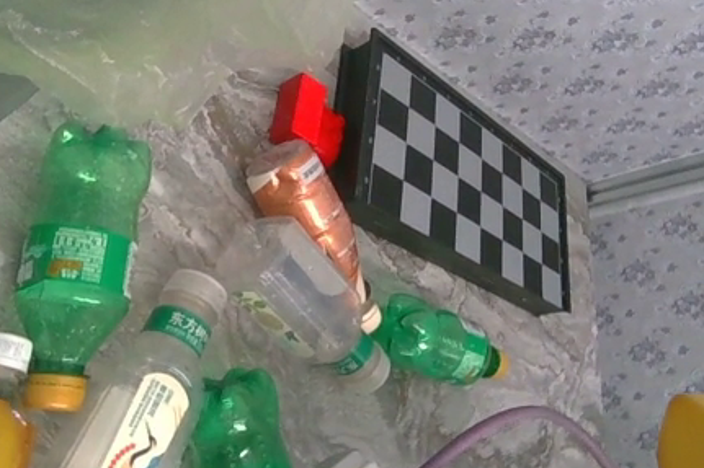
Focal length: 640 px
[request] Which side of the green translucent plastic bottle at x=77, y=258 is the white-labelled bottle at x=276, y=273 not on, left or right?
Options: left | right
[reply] left
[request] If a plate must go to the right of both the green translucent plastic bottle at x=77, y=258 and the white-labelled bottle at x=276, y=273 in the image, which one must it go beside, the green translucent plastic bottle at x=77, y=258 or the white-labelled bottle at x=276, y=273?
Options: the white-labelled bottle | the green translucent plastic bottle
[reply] the white-labelled bottle
